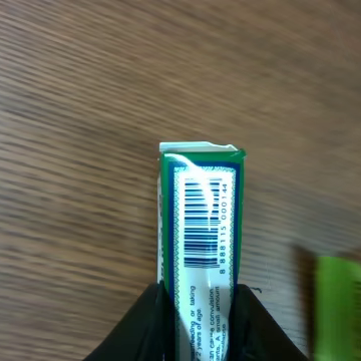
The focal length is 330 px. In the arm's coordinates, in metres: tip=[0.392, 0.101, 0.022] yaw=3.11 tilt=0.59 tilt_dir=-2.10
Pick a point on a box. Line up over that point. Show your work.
Box: at (199, 229)
Where the gripper would land: (197, 299)
Error right in the image ≈ -0.006 m
Error up in the image ≈ 0.022 m
Image right, in the arm's axes = (cos(yaw), sin(yaw)) = (cos(3.11), sin(3.11)) = (-1.000, 0.032)
Image up, in the arm's axes = (-sin(yaw), cos(yaw)) = (-0.032, -1.000)
Move = error right × image right + error up × image up = -0.006 × (-1.000, 0.032) + 0.022 × (-0.032, -1.000) = (0.005, -0.022) m
Target = tip + move = (0.392, 0.101) + (0.005, -0.022) = (0.397, 0.079) m
Distance to move = √(0.005² + (-0.022)²) = 0.023 m
Lined up before the move (within 0.02 m)? 0.023 ≥ 0.02, so no
